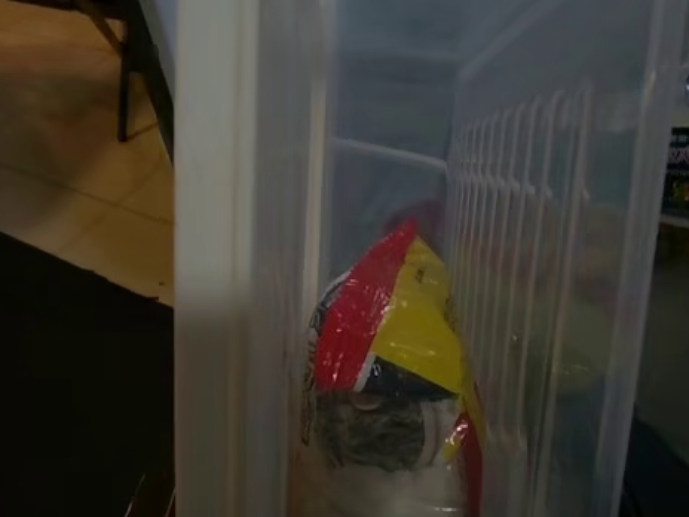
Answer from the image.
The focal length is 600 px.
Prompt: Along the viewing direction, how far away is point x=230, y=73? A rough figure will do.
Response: 0.06 m.

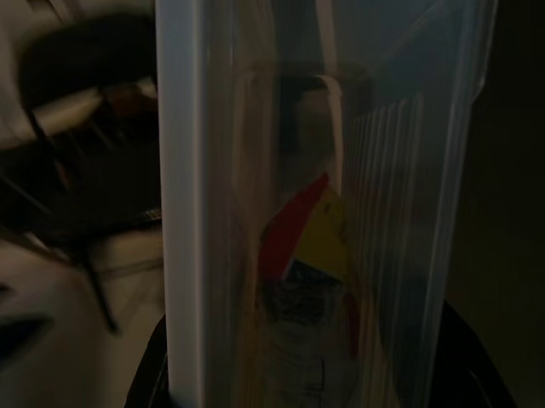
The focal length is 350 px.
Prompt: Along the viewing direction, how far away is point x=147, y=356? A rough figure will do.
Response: 0.08 m.

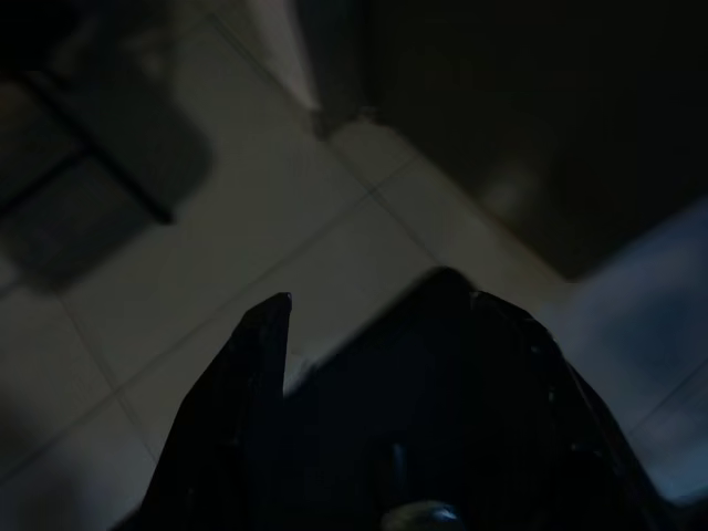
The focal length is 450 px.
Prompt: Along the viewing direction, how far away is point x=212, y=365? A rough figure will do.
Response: 0.08 m.

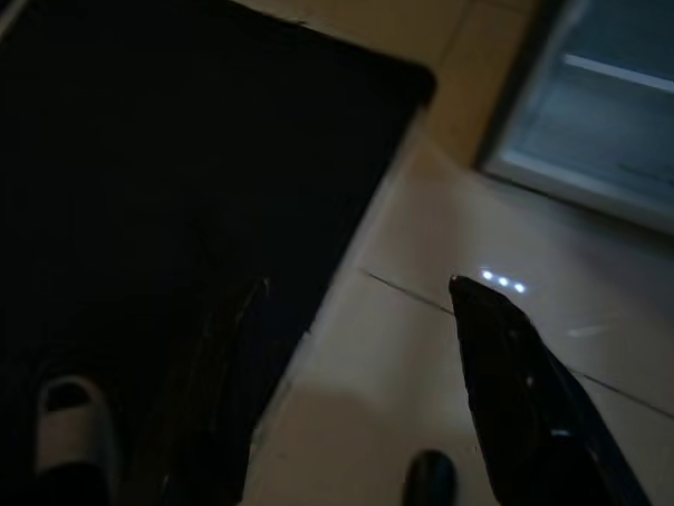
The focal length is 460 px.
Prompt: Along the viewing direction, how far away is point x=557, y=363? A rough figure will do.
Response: 0.08 m.

